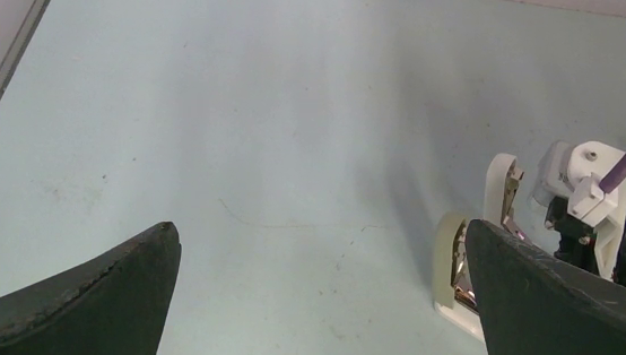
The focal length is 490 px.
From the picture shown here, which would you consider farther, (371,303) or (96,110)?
(96,110)

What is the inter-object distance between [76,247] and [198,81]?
0.709ft

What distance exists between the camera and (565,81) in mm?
618

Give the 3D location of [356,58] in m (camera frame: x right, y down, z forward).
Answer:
(0.053, -0.146, 0.592)

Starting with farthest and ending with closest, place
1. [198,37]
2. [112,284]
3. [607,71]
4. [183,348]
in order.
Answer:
[607,71], [198,37], [183,348], [112,284]

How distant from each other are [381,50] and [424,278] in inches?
11.78

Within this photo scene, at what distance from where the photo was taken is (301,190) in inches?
18.84

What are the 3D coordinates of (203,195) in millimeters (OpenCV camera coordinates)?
(-103, 16, 463)

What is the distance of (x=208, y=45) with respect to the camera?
0.571 meters

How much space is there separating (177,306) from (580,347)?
36.7 centimetres

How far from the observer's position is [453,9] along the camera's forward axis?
0.671m

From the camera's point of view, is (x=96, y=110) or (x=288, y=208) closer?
(x=288, y=208)

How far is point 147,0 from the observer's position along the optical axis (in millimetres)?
600

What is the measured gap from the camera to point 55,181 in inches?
17.83

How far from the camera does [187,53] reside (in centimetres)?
55.9

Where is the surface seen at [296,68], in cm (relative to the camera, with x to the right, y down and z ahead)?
(-1.9, -12.8, 56.9)

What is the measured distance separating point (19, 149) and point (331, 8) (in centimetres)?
39.8

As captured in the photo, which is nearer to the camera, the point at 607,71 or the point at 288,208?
the point at 288,208

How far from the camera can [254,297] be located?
0.416 m

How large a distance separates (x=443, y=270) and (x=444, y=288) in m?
0.023

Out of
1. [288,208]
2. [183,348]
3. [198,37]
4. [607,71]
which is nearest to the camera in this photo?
[183,348]

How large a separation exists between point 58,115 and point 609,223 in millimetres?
486

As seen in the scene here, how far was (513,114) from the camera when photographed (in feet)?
1.878
